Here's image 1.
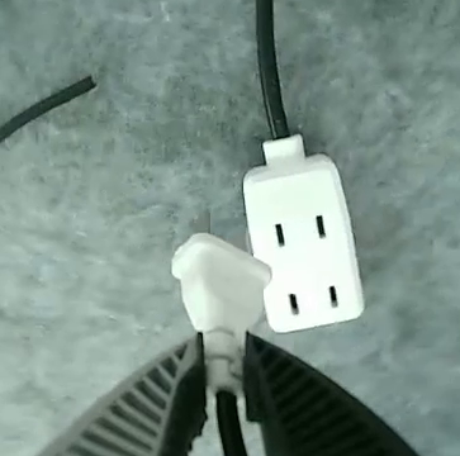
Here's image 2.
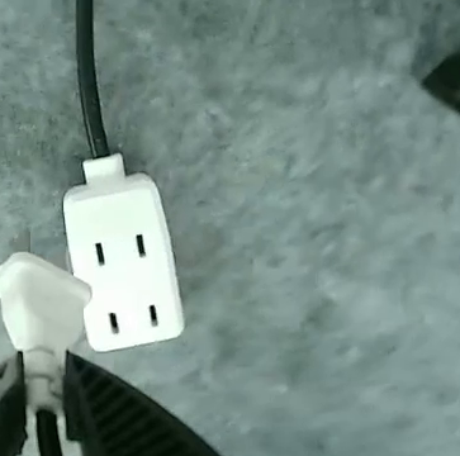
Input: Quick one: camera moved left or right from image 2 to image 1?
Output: Left.
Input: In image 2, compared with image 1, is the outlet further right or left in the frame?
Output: Left.
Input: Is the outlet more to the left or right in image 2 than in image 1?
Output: Left.
